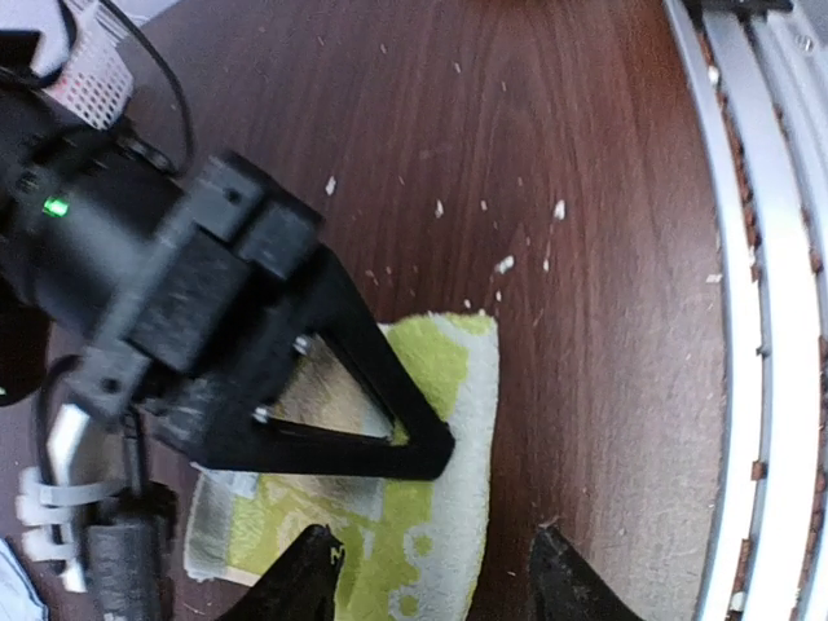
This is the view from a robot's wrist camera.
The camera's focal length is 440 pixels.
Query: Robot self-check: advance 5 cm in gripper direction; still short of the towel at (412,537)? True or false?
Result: false
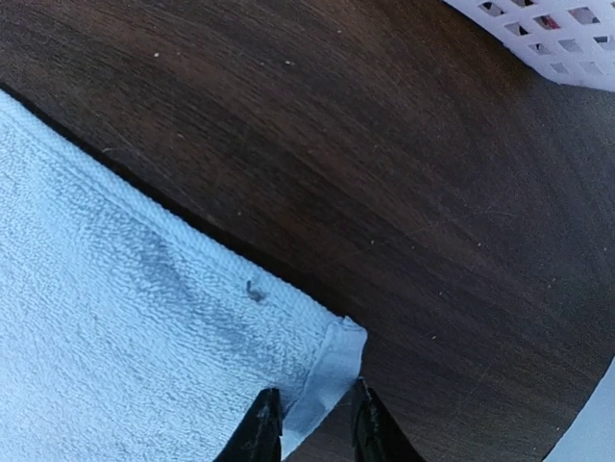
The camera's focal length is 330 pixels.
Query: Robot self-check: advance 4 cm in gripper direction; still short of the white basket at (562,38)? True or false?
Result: false
